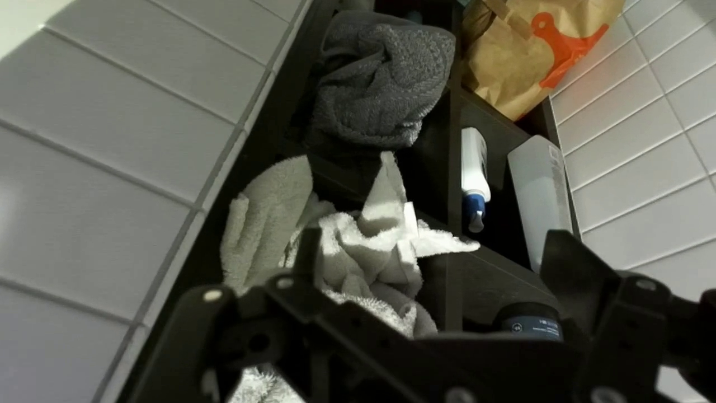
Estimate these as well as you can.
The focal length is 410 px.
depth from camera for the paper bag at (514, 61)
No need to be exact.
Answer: 57 cm
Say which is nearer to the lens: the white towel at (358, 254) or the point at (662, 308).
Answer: The point at (662, 308)
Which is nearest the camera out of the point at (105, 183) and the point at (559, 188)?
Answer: The point at (105, 183)
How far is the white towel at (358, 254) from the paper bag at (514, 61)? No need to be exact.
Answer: 41 cm
